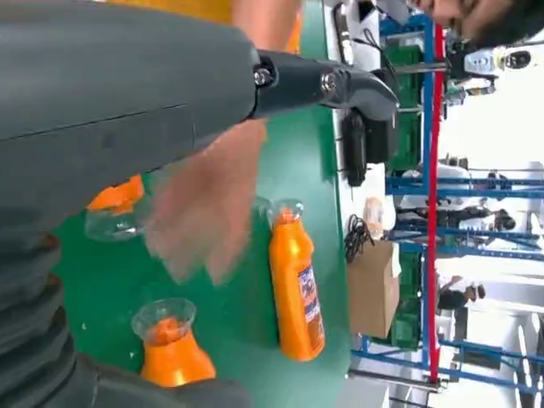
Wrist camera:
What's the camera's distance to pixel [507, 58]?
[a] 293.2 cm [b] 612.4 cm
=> [a] 293.2 cm
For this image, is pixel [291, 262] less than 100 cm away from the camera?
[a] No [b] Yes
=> [b] Yes
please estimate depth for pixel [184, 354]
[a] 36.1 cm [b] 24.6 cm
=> [a] 36.1 cm
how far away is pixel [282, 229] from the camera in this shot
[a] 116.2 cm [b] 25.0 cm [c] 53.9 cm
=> [c] 53.9 cm
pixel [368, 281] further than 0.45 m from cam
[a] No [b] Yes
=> [b] Yes
